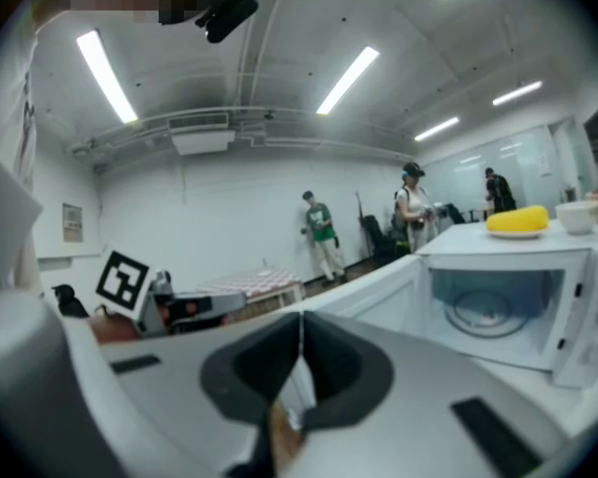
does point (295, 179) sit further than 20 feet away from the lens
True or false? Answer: false
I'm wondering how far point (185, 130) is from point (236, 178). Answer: 4.0 feet
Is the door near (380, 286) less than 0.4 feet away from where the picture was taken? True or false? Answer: false
